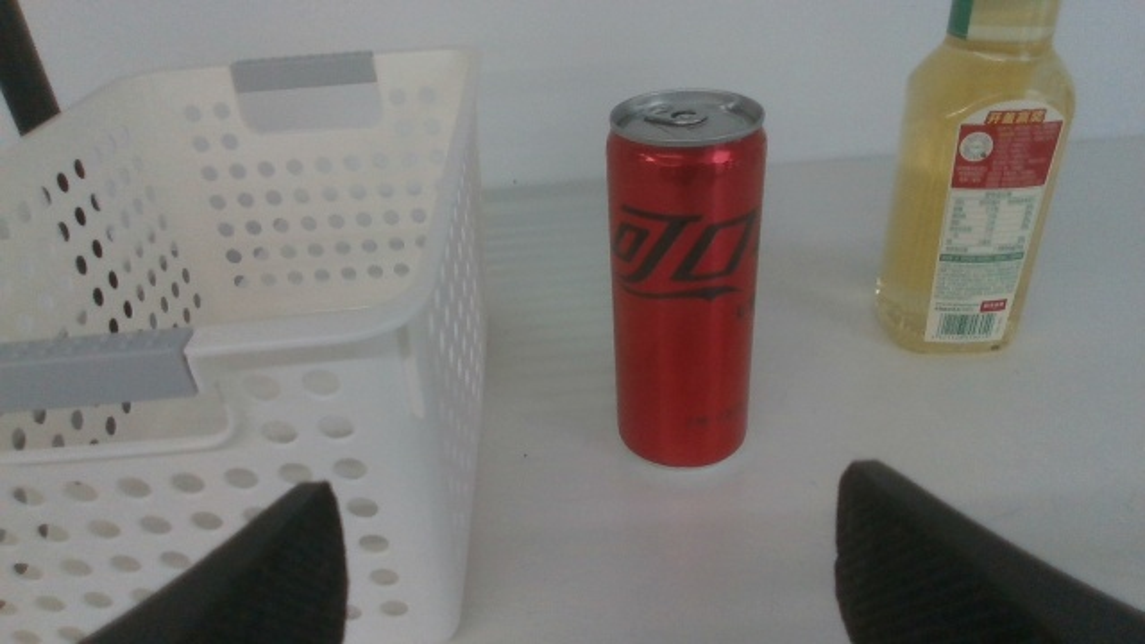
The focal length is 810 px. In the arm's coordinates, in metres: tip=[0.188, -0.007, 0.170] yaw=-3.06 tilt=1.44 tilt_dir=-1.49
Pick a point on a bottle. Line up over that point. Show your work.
Bottle: at (988, 117)
Spot straight below the gripper: below the image
Gap right in the image ≈ 0.166 m
Gap up in the image ≈ 0.235 m
Image right, in the arm's axes = (cos(yaw), sin(yaw)) = (cos(-3.06), sin(-3.06)) = (-0.997, -0.082)
Image up, in the arm's axes = (-sin(yaw), cos(yaw)) = (0.082, -0.997)
Move = gap right * image right + gap up * image up = 0.166 * (-0.997, -0.082) + 0.235 * (0.082, -0.997) = (-0.146, -0.248) m
Target = tip + move = (0.188, -0.007) + (-0.146, -0.248) = (0.042, -0.255) m
Distance to move = sqrt((-0.146)^2 + (-0.248)^2) = 0.288 m
Lined up to begin with (within 0.02 m)? 0.288 >= 0.02, so no
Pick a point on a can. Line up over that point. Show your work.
Can: at (686, 140)
Spot straight below the gripper: below the image
Gap right in the image ≈ 0.034 m
Gap up in the image ≈ 0.163 m
Image right, in the arm's axes = (cos(yaw), sin(yaw)) = (cos(-3.06), sin(-3.06)) = (-0.997, -0.082)
Image up, in the arm's axes = (-sin(yaw), cos(yaw)) = (0.082, -0.997)
Move = gap right * image right + gap up * image up = 0.034 * (-0.997, -0.082) + 0.163 * (0.082, -0.997) = (-0.021, -0.165) m
Target = tip + move = (0.188, -0.007) + (-0.021, -0.165) = (0.167, -0.172) m
Distance to move = sqrt((-0.021)^2 + (-0.165)^2) = 0.166 m
Lined up to begin with (within 0.02 m)? 0.166 >= 0.02, so no
